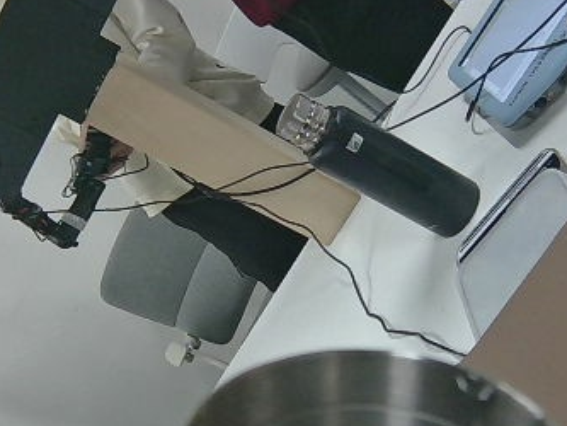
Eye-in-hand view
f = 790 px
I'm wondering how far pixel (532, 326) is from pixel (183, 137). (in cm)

Approx. 67.4 cm

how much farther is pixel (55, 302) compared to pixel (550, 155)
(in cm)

Approx. 178.7 cm

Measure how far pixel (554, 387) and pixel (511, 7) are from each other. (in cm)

Approx. 58.2 cm

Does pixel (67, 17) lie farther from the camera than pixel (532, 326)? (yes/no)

Yes

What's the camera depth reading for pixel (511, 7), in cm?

Approx. 92.3 cm

